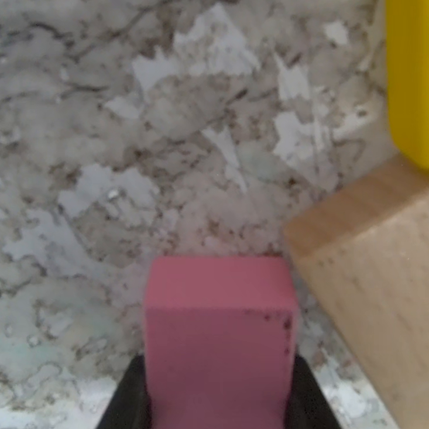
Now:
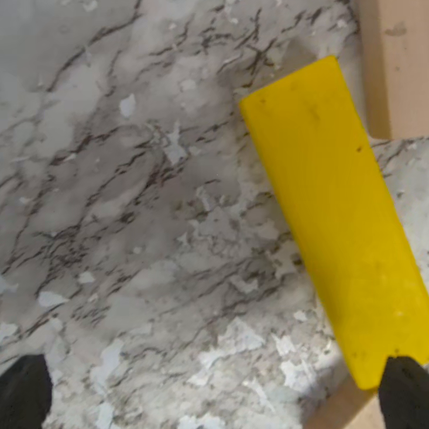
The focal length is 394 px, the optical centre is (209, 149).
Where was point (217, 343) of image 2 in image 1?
[171, 50]
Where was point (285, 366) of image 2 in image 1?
[283, 122]
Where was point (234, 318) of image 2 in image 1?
[214, 6]
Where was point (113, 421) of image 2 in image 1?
out of view
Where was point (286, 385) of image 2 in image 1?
[275, 155]
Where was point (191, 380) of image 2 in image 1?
[111, 107]
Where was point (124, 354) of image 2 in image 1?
out of view
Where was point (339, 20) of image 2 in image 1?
out of view
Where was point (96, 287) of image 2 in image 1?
out of view
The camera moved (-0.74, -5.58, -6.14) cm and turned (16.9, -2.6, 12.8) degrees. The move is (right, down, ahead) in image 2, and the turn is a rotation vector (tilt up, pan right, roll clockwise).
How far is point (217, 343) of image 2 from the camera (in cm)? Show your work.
Match in image 1: (171, 50)
Lens distortion: small, but non-square pixels can throw off triangulation
Estimated depth ≈ 13.4 cm
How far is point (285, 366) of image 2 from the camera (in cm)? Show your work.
Match in image 1: (283, 122)
Lens distortion: small, but non-square pixels can throw off triangulation
Estimated depth ≈ 13.5 cm
